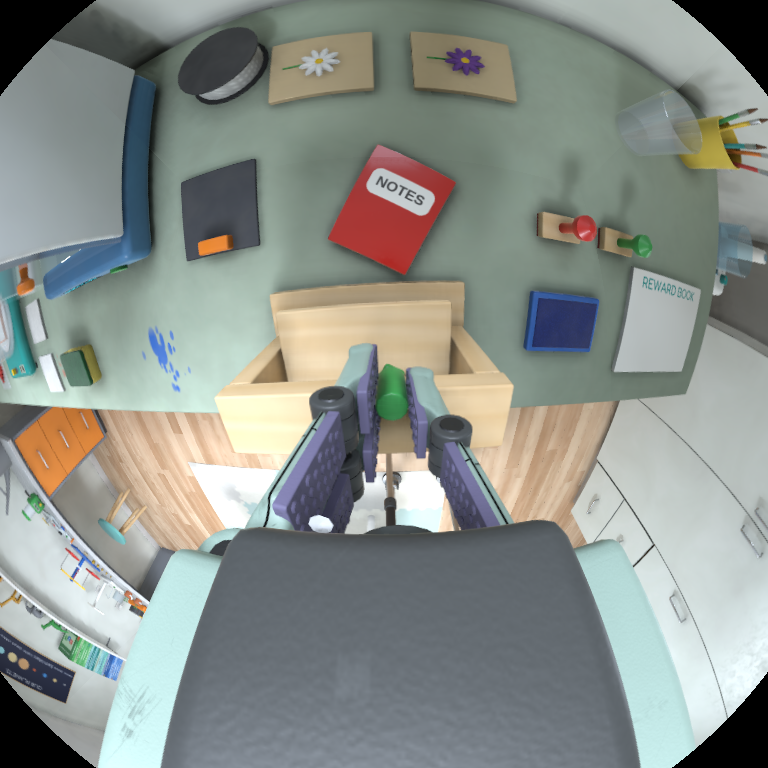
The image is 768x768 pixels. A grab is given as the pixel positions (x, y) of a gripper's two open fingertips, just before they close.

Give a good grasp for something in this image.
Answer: [[569, 205], [574, 250]]

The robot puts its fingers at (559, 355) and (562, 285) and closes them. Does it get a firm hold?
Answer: Yes

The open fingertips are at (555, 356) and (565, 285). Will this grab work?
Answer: Yes

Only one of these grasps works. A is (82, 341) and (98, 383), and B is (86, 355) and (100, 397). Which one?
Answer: A

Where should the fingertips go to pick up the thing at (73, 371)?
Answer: [[75, 343], [99, 383]]

